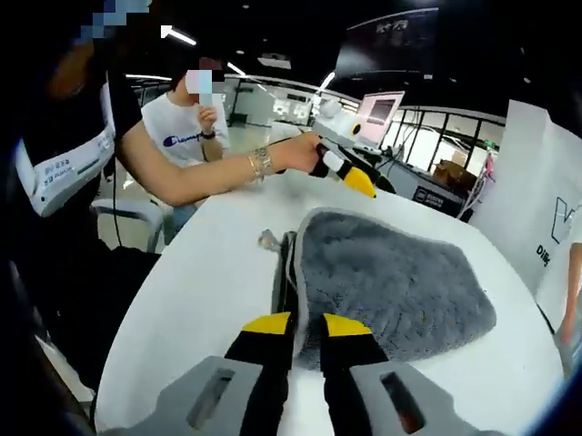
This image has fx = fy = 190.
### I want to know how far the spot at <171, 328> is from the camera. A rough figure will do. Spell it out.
one hundred twenty-two millimetres

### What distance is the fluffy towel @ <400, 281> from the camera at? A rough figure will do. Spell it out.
two hundred five millimetres

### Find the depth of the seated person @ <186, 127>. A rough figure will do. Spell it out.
five hundred seventy millimetres

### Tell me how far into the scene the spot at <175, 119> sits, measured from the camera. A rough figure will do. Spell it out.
five hundred twenty-four millimetres

